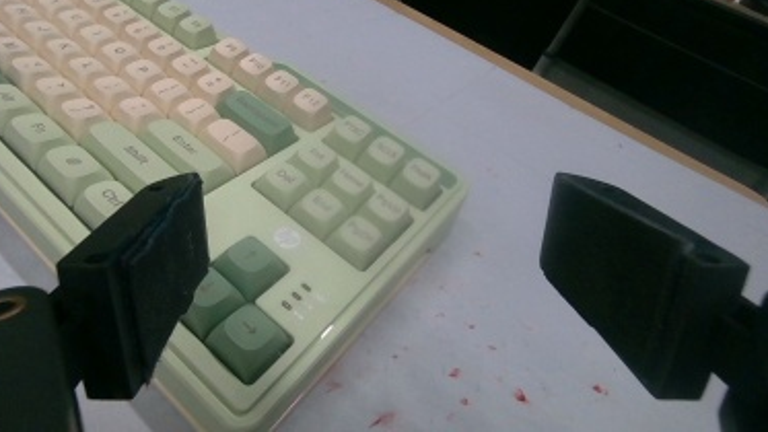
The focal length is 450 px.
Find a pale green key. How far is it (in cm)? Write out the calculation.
Position in the image: (138, 167)
Edge pixels: (113, 172), (140, 142)
Span in pixels = sqrt((140 - 113)**2 + (172 - 142)**2) = 40 px
Physical span ~ 1.6 cm
Distance from the camera = focal length * physical span / span in pixels = 450 * 1.6 / 40 = 18.0 cm
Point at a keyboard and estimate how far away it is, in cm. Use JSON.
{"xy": [83, 91], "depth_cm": 19.7}
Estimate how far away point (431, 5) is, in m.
1.94
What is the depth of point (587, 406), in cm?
17.9
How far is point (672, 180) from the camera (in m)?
0.36
